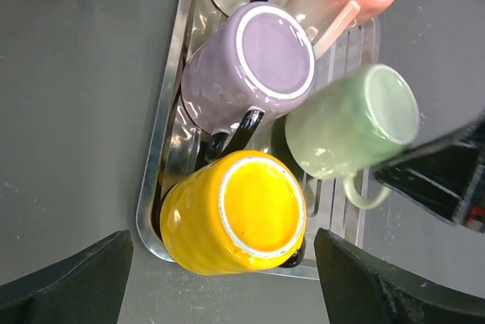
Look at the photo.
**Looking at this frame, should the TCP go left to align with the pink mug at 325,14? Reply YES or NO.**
NO.

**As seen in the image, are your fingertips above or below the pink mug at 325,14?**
Below.

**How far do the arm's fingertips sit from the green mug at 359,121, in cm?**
17.7 centimeters.

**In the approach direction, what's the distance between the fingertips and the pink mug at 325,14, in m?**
0.257 meters.

